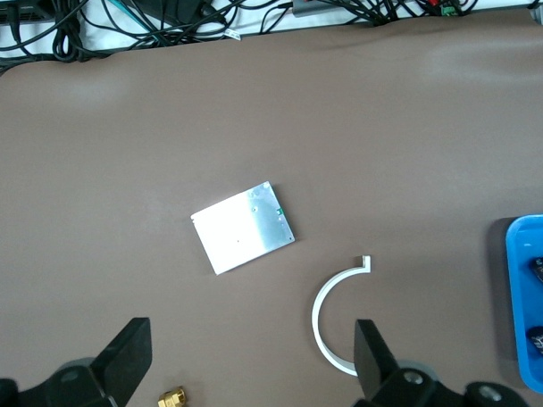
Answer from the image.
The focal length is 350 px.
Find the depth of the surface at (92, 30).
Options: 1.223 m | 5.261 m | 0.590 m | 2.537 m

0.590 m

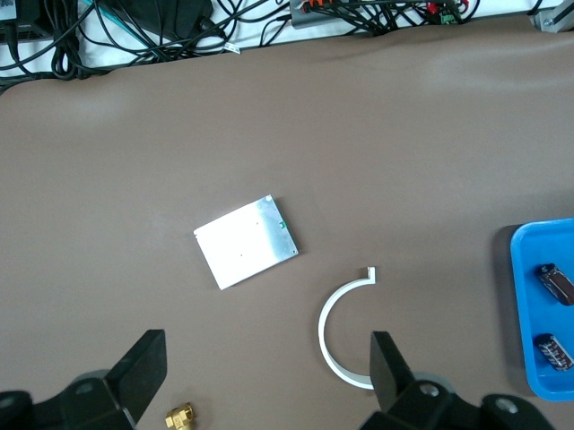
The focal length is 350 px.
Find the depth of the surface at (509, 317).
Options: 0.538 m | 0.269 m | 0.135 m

0.538 m

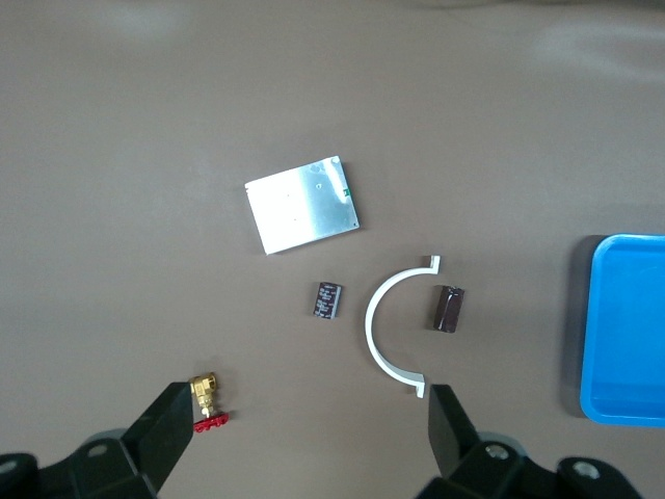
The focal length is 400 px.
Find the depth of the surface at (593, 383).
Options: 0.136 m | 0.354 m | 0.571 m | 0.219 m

0.571 m

